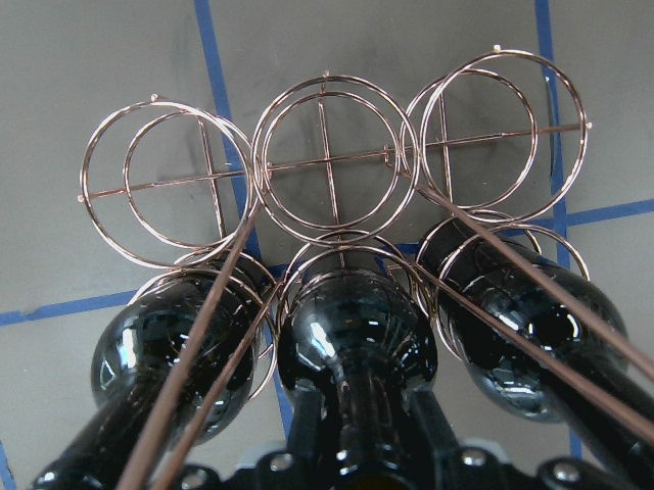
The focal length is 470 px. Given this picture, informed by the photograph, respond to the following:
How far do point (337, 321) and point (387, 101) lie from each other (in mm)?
210

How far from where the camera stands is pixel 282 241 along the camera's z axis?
36.4 cm

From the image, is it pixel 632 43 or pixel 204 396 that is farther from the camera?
pixel 632 43

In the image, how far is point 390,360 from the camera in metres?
0.17

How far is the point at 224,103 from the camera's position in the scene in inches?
13.48

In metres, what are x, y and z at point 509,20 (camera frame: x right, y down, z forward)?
(0.126, -0.158, 0.336)

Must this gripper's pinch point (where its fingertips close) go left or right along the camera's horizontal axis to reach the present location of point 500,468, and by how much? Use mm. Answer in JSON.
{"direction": "right", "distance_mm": 26}

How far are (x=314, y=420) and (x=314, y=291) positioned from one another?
84 mm

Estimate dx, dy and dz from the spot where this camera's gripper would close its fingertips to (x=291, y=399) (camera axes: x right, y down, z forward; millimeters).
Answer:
(-28, 5, 36)

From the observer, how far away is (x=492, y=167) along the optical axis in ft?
1.17

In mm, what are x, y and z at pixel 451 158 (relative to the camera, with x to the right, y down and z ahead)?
(89, -62, 354)

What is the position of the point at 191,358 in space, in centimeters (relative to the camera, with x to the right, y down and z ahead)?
(-5.7, 4.7, 19.1)

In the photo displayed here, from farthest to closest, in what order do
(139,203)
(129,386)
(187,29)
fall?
(139,203) → (187,29) → (129,386)

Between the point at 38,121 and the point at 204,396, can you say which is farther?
the point at 38,121

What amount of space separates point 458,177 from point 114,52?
0.868 ft

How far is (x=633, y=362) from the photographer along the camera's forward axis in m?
0.19

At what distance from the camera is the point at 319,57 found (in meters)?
0.34

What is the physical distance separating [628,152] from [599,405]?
26.9cm

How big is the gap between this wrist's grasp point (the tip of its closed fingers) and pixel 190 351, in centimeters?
7.3

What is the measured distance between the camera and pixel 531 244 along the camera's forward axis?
355 mm

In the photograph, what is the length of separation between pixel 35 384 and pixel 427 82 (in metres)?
0.39

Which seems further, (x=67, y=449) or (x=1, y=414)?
(x=1, y=414)

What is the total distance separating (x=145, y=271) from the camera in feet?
1.20

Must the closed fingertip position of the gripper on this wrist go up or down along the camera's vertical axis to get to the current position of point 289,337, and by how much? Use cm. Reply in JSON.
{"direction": "up", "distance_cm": 2.0}

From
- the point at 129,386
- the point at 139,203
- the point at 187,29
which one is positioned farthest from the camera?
the point at 139,203

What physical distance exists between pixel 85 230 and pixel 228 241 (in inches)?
6.35

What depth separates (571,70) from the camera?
34.5 cm
